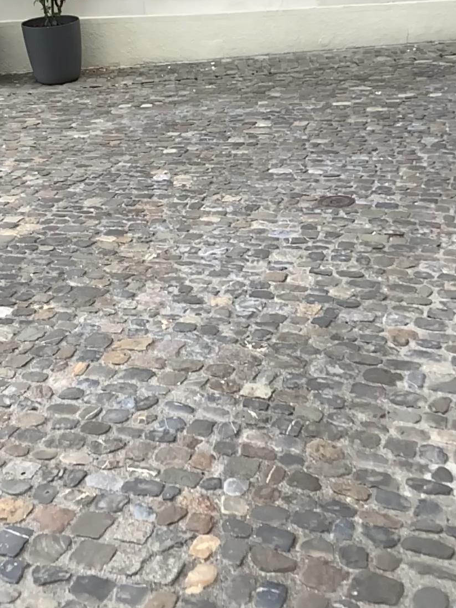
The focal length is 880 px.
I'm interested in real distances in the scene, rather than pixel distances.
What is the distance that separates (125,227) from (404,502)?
7.74 ft

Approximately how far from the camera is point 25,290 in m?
3.77

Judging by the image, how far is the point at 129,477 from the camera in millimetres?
2547

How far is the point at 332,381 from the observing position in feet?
9.68

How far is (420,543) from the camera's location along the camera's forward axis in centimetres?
226

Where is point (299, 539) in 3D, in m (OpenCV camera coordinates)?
(0.18, 0.59, 2.28)

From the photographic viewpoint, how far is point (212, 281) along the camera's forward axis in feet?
12.1

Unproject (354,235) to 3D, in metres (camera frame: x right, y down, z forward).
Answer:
(0.57, -0.31, 4.03)

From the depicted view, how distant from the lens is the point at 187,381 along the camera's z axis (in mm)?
2999

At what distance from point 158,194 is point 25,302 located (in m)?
1.35

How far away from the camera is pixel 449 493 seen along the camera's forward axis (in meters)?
2.43

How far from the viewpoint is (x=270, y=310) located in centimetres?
342

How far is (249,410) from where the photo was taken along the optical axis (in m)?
2.82

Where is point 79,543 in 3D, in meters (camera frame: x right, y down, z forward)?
(-0.38, 0.61, 2.30)

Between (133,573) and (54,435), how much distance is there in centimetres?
69
